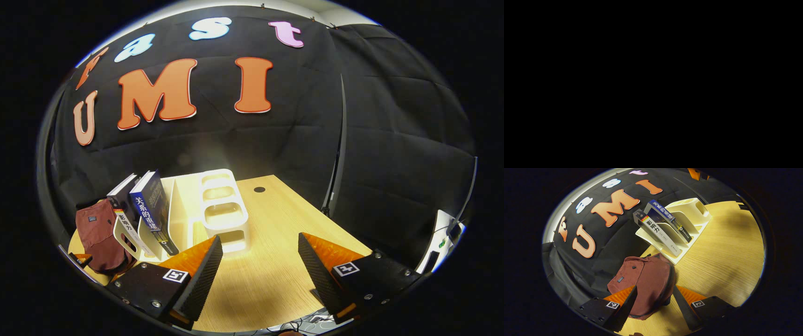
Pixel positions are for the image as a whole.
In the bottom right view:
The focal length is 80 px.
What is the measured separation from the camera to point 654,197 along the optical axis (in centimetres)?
54.4

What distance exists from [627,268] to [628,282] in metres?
0.15

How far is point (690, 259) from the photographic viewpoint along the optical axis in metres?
0.23

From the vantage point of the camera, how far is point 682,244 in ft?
0.92

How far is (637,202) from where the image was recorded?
522 millimetres

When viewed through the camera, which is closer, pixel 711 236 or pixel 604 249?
pixel 711 236

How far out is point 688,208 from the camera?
10.19 inches

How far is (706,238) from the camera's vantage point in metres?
0.22

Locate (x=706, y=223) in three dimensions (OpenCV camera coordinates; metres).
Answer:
(0.247, -0.157, 0.256)

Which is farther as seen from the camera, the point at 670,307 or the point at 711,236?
the point at 711,236

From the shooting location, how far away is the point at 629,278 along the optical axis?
1.147 ft

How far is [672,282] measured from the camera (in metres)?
0.19

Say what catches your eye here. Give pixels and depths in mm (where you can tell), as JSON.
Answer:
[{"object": "grey book", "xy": [656, 232], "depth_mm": 252}, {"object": "blue book", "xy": [670, 220], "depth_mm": 250}, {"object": "maroon schoolbag", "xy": [646, 280], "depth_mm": 252}, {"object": "cream bookshelf", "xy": [688, 221], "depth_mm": 247}, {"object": "wooden table", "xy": [721, 257]}]

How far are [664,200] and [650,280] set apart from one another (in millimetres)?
805

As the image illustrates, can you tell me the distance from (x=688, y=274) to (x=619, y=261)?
0.65 m

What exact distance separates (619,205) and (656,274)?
696mm

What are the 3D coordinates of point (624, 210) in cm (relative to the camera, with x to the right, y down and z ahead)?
(-24.9, -43.8, 51.8)
